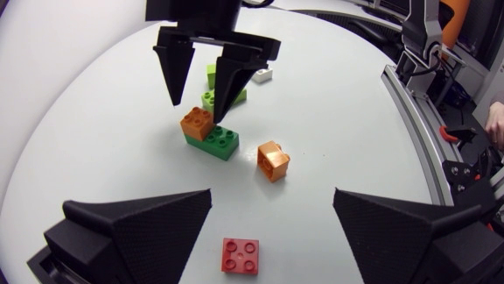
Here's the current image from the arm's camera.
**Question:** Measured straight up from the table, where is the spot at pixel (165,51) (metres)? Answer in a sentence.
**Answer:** Its height is 0.110 m.

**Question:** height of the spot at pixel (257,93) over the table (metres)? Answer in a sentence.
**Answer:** It's 0.000 m up.

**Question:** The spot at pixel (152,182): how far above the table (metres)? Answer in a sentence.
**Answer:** It's 0.000 m up.

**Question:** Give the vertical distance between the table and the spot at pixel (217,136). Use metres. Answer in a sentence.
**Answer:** Its height is 0.019 m.

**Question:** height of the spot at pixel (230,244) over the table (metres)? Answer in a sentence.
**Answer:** It's 0.019 m up.

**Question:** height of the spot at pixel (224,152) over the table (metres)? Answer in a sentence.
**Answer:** Its height is 0.017 m.

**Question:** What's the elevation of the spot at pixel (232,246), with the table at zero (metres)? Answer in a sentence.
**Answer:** It's 0.019 m up.

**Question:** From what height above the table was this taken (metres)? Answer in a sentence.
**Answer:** The camera is at 0.197 m.

